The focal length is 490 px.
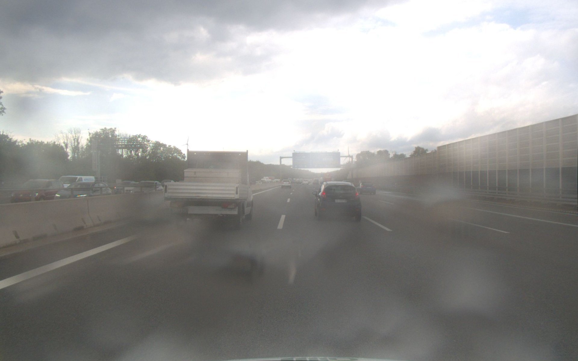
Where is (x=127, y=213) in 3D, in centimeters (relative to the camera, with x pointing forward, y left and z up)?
(1702, 581, -119)

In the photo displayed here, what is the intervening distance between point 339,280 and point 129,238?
271 inches

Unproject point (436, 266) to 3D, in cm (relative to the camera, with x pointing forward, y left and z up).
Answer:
(907, -267, -157)

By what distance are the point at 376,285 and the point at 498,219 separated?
15466 mm

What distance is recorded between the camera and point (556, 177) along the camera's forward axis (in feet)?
105

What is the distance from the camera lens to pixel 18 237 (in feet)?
33.7

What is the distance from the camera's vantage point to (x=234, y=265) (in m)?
8.79

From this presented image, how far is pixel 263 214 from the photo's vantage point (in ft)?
70.4

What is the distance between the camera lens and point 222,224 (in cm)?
1302

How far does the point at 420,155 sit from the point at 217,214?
70.6 m

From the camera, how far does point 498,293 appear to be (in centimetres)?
678

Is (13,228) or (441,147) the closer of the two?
(13,228)

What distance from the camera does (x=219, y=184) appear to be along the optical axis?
13745 millimetres

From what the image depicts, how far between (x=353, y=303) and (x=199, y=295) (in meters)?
2.02

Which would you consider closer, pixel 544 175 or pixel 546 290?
pixel 546 290

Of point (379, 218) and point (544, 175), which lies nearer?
point (379, 218)

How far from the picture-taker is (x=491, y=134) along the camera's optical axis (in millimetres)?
42650

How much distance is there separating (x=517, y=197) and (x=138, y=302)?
3375cm

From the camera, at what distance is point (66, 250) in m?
10.2

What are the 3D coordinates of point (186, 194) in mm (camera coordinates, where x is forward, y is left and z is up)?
(11730, 2597, -399)

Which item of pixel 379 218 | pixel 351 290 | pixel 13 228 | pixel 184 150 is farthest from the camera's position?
pixel 379 218

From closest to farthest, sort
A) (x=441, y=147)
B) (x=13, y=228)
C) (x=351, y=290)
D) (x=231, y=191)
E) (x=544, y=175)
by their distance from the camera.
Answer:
1. (x=351, y=290)
2. (x=13, y=228)
3. (x=231, y=191)
4. (x=544, y=175)
5. (x=441, y=147)

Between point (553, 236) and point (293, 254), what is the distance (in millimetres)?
8820
